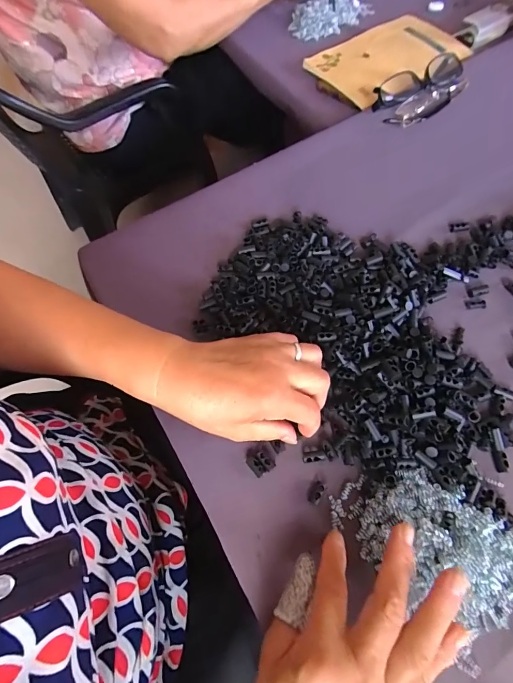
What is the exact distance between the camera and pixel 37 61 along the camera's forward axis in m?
0.570

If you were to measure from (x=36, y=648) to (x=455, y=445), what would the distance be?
29.6 centimetres

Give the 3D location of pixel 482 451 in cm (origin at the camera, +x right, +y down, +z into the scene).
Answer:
(18.9, 9.2, 30.4)

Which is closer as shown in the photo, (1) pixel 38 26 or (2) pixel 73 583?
(2) pixel 73 583

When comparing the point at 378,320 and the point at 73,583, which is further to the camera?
the point at 378,320

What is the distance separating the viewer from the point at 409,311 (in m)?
0.343

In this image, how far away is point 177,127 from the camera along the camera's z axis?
72.4 centimetres

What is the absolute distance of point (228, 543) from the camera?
293mm

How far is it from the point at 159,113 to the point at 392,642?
32.26 inches

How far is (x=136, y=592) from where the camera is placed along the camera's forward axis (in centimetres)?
26.6

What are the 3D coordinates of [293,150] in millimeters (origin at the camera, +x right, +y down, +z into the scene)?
(47, -244, 463)

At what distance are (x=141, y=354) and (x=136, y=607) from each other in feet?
0.598

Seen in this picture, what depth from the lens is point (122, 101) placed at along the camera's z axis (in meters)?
0.582

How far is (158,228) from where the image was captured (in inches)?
16.44

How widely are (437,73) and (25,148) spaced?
69.9 cm

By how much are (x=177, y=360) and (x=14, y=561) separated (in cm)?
14.5

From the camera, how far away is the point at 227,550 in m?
0.291

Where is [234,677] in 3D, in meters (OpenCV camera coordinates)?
(-0.020, 0.304, 0.329)

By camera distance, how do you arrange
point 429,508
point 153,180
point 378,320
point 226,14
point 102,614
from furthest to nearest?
point 153,180, point 226,14, point 378,320, point 429,508, point 102,614

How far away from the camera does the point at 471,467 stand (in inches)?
11.45

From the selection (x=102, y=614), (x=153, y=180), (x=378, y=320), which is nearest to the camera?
(x=102, y=614)

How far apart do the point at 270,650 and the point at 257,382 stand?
170 mm

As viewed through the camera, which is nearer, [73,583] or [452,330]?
[73,583]
